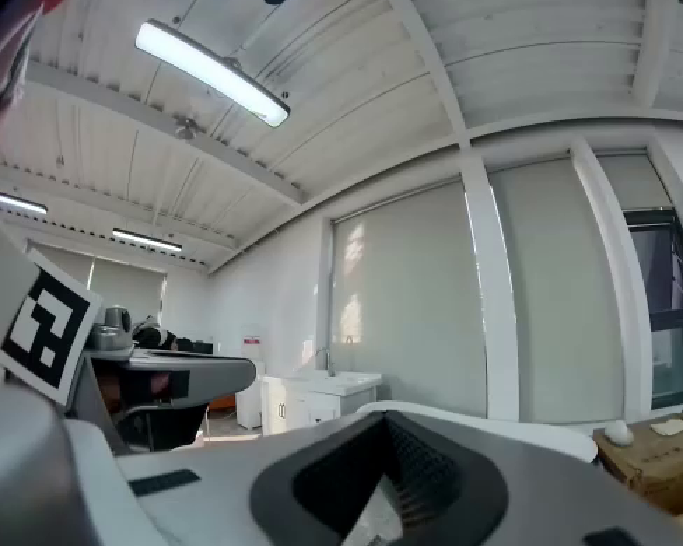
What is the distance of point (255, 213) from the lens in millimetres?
3118

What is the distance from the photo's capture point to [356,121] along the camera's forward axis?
1.733 metres

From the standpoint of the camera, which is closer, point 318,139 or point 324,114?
point 324,114

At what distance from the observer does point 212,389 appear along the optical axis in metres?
0.138

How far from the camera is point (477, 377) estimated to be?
47.06 inches

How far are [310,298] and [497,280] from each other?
1.796 m

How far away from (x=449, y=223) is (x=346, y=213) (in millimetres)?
1229

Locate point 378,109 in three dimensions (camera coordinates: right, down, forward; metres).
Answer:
(0.253, -1.390, 1.601)

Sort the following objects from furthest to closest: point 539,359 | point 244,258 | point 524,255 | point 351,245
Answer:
point 244,258, point 351,245, point 524,255, point 539,359

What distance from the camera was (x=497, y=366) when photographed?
1.034 meters

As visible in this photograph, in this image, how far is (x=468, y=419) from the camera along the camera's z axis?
986mm

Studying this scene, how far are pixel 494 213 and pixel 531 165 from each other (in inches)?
26.32

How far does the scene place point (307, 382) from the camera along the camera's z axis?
54.60 inches

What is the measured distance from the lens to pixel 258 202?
2.890 metres

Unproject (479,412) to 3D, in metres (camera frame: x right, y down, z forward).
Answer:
(0.958, 0.984, 1.101)

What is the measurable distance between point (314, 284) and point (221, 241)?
2402 millimetres

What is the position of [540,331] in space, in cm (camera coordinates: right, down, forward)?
(132.2, 35.1, 99.9)

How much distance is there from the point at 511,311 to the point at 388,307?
102.1 centimetres

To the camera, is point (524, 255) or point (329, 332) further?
point (329, 332)

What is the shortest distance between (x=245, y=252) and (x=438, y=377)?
367.9cm

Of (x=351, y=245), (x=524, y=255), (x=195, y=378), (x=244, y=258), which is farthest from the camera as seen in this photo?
(x=244, y=258)

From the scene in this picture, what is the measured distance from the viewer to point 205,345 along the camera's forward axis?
4.127m

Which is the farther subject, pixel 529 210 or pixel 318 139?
pixel 318 139
